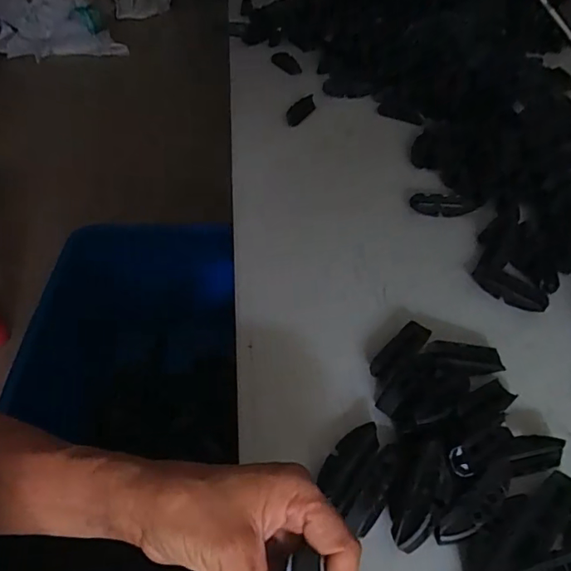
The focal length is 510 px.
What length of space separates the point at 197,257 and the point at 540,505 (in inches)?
31.69

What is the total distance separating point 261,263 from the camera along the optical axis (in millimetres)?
523

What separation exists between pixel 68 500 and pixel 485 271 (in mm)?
417

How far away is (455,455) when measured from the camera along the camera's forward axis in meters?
0.338

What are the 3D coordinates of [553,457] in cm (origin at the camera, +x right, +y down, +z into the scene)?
(19.7, 12.7, 37.5)

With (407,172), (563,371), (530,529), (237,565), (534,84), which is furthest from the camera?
(534,84)

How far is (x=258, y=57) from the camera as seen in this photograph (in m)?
0.925

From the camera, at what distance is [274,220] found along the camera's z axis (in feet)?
1.883

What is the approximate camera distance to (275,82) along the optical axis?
89.9 cm

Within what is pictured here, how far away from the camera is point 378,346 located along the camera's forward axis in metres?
0.442

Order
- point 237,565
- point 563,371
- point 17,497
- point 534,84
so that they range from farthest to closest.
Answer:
1. point 534,84
2. point 563,371
3. point 17,497
4. point 237,565

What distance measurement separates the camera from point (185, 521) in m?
0.244

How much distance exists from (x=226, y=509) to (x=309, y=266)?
0.998ft

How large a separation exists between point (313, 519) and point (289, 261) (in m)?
0.309

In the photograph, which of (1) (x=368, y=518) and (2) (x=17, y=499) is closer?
(2) (x=17, y=499)

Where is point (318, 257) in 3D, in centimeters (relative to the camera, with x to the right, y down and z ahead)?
(3.4, -2.9, 52.9)

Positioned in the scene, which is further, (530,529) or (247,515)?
(530,529)

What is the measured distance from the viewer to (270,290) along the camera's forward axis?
501 millimetres

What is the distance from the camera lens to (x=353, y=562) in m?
0.247

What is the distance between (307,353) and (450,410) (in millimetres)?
128

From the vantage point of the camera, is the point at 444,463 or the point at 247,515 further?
the point at 444,463

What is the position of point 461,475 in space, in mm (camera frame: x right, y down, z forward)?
(117, 126, 338)
